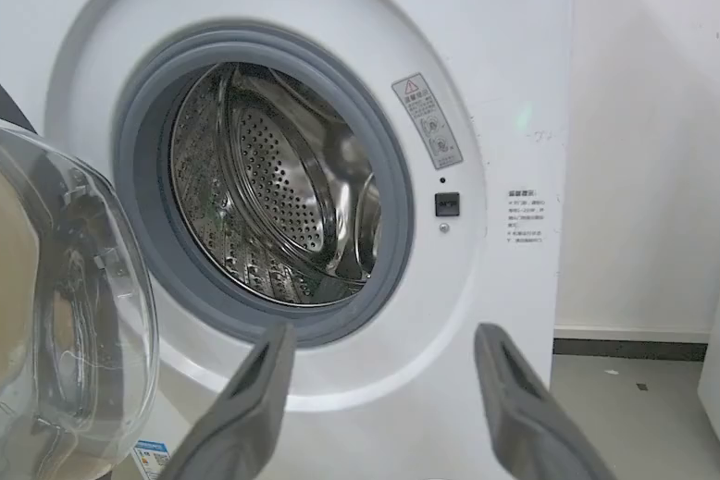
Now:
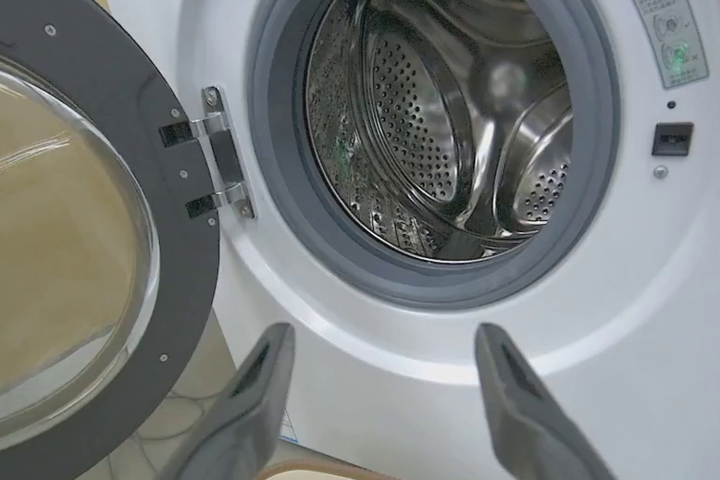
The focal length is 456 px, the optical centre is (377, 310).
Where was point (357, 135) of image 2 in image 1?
[229, 196]
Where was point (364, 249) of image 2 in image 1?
[235, 300]
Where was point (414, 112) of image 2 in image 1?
[280, 175]
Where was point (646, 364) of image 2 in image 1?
[461, 374]
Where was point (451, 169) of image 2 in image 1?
[317, 224]
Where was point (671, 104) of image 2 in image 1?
[442, 180]
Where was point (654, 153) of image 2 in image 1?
[437, 214]
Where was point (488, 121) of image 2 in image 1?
[343, 183]
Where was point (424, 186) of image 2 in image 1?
[295, 239]
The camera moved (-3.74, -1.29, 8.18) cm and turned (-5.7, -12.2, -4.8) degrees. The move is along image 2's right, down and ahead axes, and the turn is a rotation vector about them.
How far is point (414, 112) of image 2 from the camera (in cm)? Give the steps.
Match in image 1: (280, 175)
Lens distortion: small
Without the rotation = (280, 175) rotated by (5.7, 12.2, 4.8) degrees = (390, 123)
Disparity in x = 390 - 414 = -24 px
Pixels from centre = 390 - 377 = 13 px
Depth = (focal length × move right - pixels from centre × move ahead) / disparity = (456 × (-3.74) - 13 × 8.18) / (-24) = (-1705.44 - 106.34) / (-24) = -1811.78 / (-24) = 75.5 cm
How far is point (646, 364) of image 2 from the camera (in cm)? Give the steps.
Match in image 1: (461, 374)
Lens distortion: small
Without the rotation = (461, 374) rotated by (5.7, 12.2, 4.8) degrees = (561, 342)
Disparity in x = 561 - 646 = -85 px
Pixels from centre = 561 - 377 = 184 px
Depth = (focal length × move right - pixels from centre × move ahead) / disparity = (456 × (-3.74) - 184 × 8.18) / (-85) = (-1705.44 - 1505.12) / (-85) = -3210.56 / (-85) = 37.8 cm
